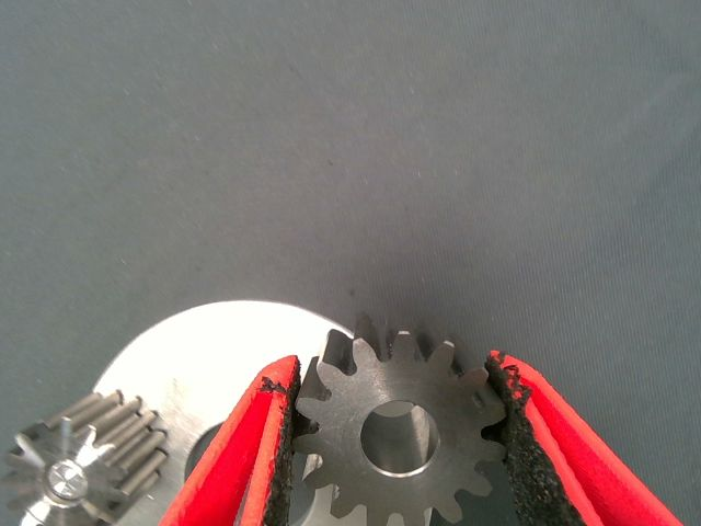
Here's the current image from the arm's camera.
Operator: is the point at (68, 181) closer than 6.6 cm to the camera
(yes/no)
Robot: No.
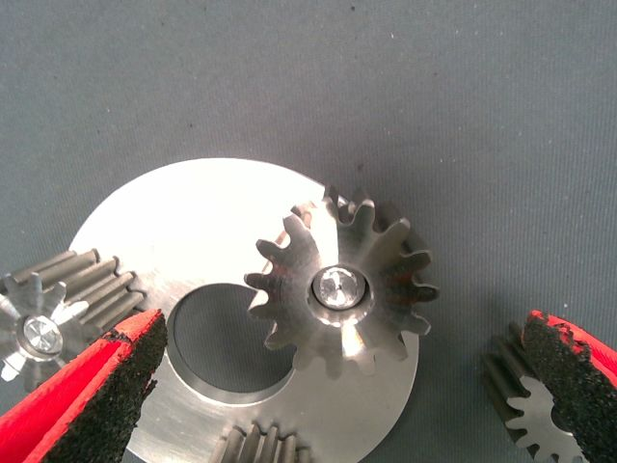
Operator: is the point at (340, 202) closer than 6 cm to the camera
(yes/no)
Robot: No.
